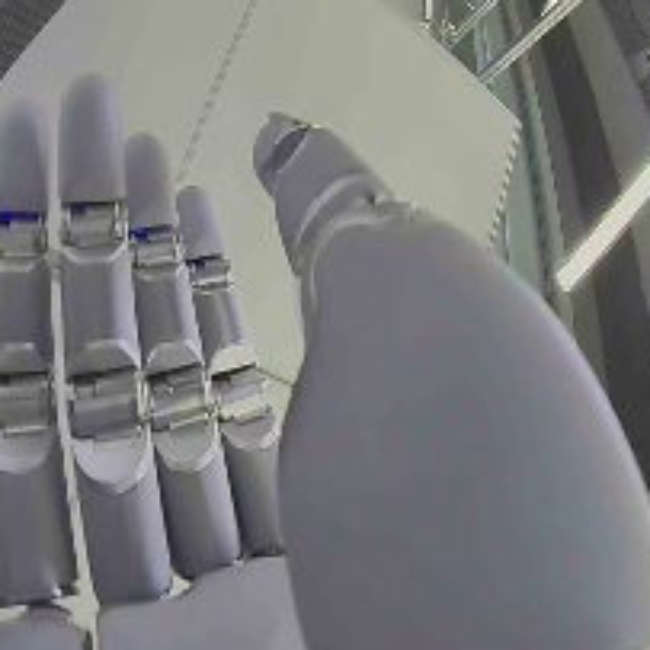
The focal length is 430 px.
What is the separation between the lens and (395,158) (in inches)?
48.65

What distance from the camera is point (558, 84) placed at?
2.576 meters

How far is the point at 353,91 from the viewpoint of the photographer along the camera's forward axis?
3.839 ft

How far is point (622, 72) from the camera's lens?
2183 mm

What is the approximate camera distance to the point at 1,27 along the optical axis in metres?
0.239

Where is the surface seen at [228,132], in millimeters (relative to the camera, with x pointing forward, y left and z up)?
(1137, 266, 425)

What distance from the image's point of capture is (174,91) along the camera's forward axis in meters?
1.069

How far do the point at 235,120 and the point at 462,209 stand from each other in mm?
741

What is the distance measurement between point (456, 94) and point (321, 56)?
16.81 inches

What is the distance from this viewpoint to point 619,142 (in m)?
2.145

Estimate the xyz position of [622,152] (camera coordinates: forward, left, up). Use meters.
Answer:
(2.119, -1.755, 0.792)

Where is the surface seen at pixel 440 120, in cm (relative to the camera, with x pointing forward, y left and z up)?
(123.8, -35.3, 49.8)

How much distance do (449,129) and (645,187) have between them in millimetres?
893

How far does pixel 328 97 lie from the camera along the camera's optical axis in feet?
3.815

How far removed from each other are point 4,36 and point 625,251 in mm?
2611

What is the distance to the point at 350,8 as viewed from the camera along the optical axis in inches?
44.00

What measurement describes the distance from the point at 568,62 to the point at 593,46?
209mm
